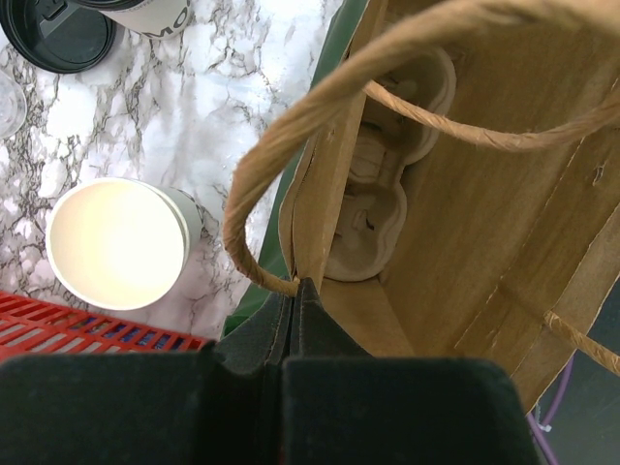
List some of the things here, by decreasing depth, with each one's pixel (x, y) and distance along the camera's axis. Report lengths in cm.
1. black plastic lid: [55, 36], 33.2 cm
2. red plastic basket: [27, 325], 31.0 cm
3. white paper cup: [113, 243], 25.8 cm

